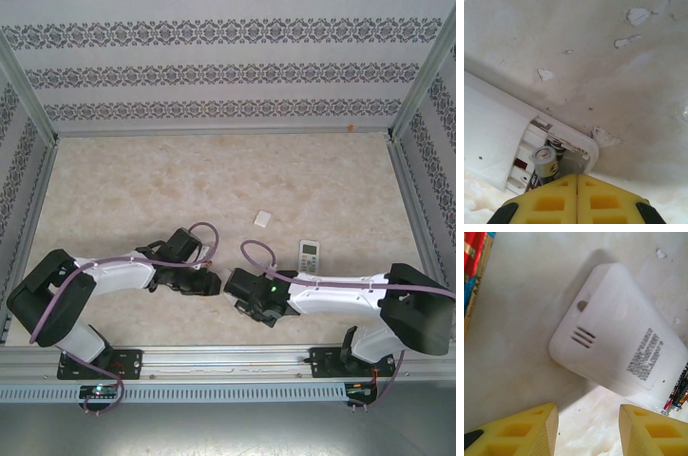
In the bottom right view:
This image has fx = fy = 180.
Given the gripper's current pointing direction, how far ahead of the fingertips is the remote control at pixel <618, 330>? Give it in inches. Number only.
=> 0.4
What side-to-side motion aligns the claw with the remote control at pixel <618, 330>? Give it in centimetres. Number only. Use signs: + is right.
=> 1.4
